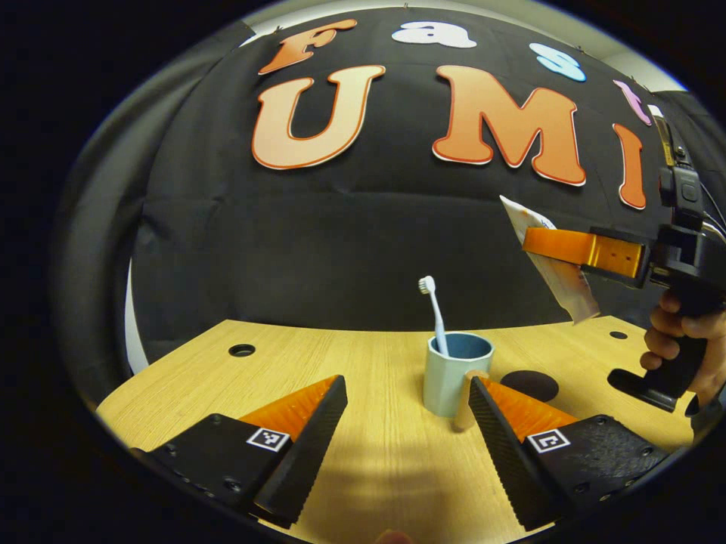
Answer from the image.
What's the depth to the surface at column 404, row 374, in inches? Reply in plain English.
In this image, the depth of the surface at column 404, row 374 is roughly 13.3 in.
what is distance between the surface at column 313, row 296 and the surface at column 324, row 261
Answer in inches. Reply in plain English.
As the crow flies, the surface at column 313, row 296 to the surface at column 324, row 261 is 3.5 in.
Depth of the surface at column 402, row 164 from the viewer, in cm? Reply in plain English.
Measured from the camera, the surface at column 402, row 164 is 42.0 cm away.
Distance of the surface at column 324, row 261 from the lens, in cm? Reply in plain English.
Measured from the camera, the surface at column 324, row 261 is 48.7 cm away.
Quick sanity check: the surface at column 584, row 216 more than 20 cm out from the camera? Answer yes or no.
yes
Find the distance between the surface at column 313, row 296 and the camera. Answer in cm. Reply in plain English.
Relative to the camera, the surface at column 313, row 296 sits at a depth of 50.8 cm.
